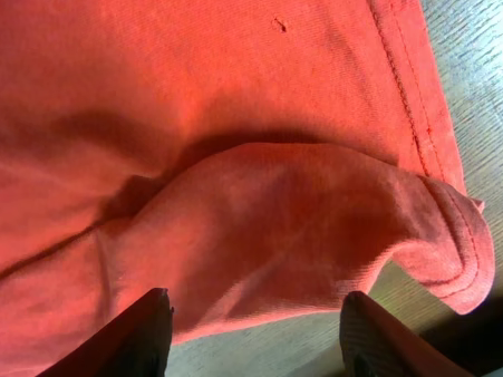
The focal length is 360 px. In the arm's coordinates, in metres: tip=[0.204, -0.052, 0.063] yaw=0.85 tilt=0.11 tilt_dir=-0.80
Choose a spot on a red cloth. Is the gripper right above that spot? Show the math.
Red cloth: at (126, 102)
Going straight down, the gripper lands at: (256, 216)
Offset right in the image ≈ -0.053 m
Offset up in the image ≈ 0.030 m
Image right, in the arm's axes = (cos(yaw), sin(yaw)) = (cos(0.85), sin(0.85)) = (0.660, 0.751)
Image up, in the arm's axes = (-sin(yaw), cos(yaw)) = (-0.751, 0.660)
Move = offset right × image right + offset up × image up = -0.053 × (0.660, 0.751) + 0.030 × (-0.751, 0.660) = (-0.058, -0.020) m
New position = tip + move = (0.204, -0.052) + (-0.058, -0.020) = (0.146, -0.072) m
Length of the move = √((-0.058)² + (-0.020)²) = 0.061 m
Lined up (within 0.02 m)? 0.061 ≥ 0.02, so no
